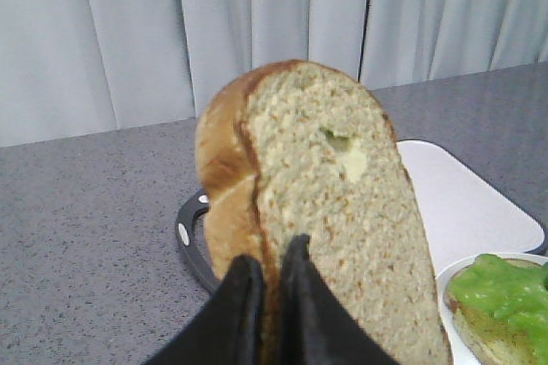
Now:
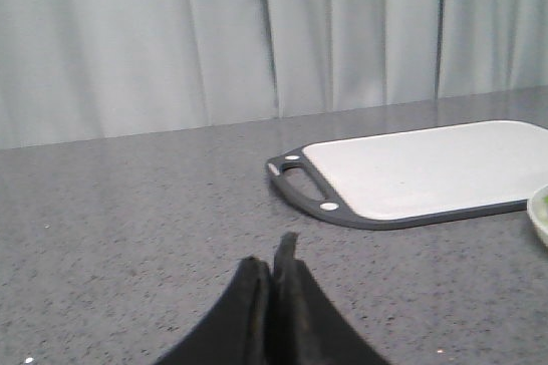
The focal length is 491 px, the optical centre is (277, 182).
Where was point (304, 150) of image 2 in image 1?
hidden
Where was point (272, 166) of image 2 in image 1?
[182, 229]
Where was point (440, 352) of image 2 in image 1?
out of view
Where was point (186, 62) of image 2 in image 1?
[86, 63]
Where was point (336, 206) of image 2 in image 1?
hidden
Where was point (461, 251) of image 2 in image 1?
hidden
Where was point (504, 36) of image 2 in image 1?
[429, 27]
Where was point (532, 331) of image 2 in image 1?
out of view
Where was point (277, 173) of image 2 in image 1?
[186, 242]
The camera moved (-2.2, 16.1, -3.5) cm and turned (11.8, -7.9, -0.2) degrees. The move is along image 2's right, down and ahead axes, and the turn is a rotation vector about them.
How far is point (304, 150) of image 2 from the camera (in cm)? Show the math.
Same point in image 1: hidden, so can't triangulate
Depth by eye ≈ 60.2 cm
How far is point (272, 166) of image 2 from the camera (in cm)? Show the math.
Same point in image 1: (182, 229)
Lens distortion: small
Corrected for the turn = (182, 229) rotated by (-11.8, 7.9, 0.2) degrees = (248, 333)
Parallax in y = 333 - 166 = 167 px
Pixels from centre = 333 - 182 = 151 px
Depth = (focal length * move down - pixels from centre * move ahead) / parallax = (491 * 16.1 - 151 * (-3.5)) / 167 = (7905.1 - (-528.5)) / 167 = 8433.6 / 167 = 50.5 cm
